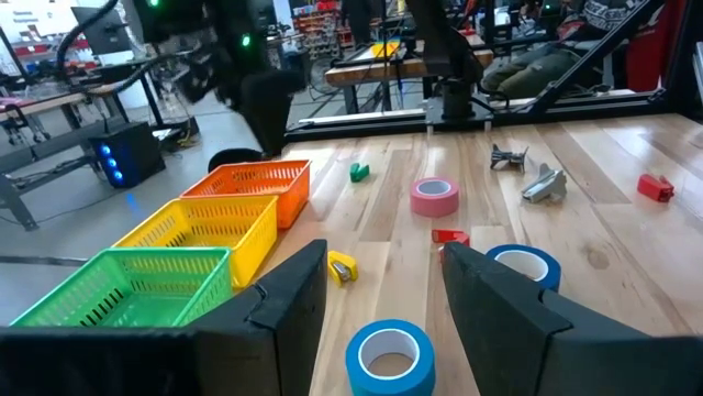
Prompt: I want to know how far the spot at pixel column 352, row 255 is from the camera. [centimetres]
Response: 39.4

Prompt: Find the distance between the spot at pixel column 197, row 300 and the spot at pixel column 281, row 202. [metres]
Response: 0.181

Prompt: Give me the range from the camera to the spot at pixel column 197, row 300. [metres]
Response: 0.278

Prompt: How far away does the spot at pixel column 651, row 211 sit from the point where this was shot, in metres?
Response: 0.381

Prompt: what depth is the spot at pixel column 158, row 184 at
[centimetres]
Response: 320.4

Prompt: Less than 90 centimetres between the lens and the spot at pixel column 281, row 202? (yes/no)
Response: Yes

